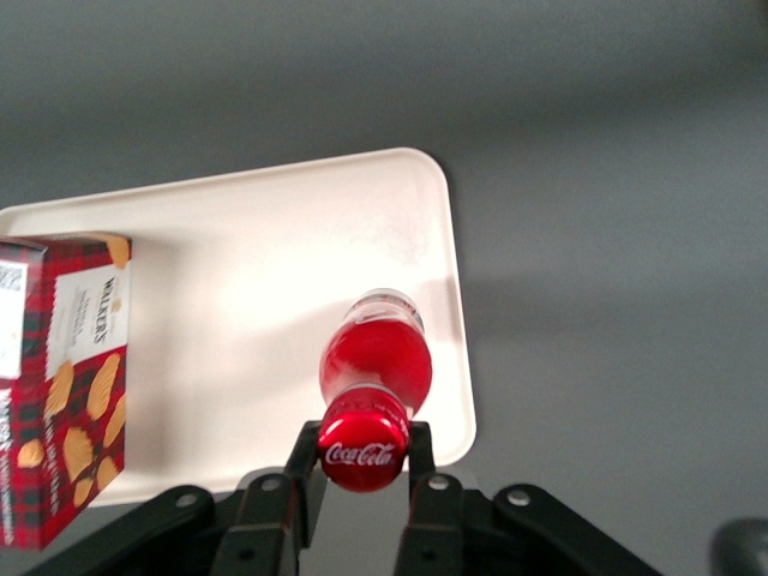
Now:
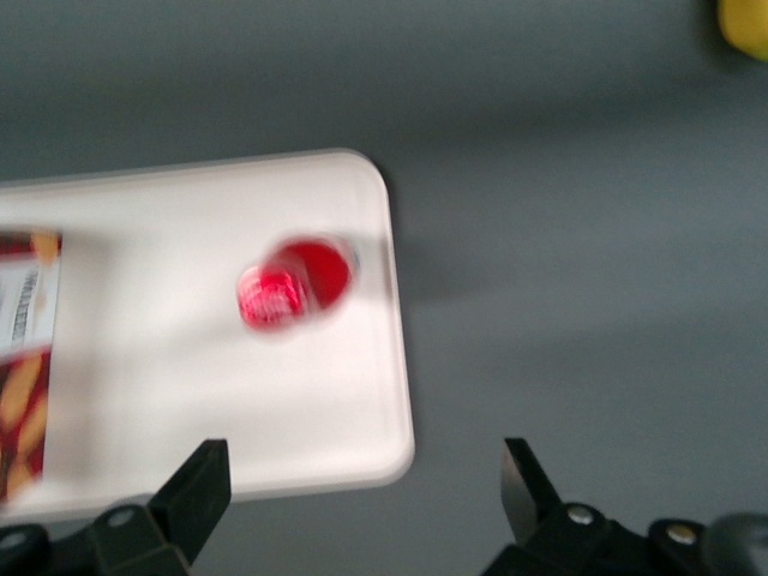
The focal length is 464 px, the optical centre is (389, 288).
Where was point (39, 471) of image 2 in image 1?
[121, 462]
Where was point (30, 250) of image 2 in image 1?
[107, 257]
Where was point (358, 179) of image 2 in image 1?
[419, 176]
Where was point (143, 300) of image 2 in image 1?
[211, 301]
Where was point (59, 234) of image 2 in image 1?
[129, 241]
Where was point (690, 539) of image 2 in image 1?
on the gripper
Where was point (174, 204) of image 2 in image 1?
[238, 207]
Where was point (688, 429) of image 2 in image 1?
[749, 416]
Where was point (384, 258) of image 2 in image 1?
[446, 255]
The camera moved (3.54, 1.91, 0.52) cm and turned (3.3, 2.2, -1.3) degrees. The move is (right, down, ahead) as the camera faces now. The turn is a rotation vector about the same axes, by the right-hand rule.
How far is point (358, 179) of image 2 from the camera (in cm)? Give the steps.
In image 1: (419, 176)
Lens distortion: small
Corrected for the turn = (419, 176) rotated by (-3.3, -2.2, 1.3) degrees = (403, 205)
Parallax in x = 403 − 358 = 45 px
Pixels from centre = 403 − 389 = 14 px
Depth = (focal length × move right − pixels from centre × move ahead) / parallax = (464 × 3.54 − 14 × 0.52) / 45 = (1642.56 − 7.28) / 45 = 1635.28 / 45 = 36.3 cm
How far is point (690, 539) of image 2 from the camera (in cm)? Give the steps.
In image 1: it moves with the camera, so can't triangulate
Depth ≈ 8.6 cm
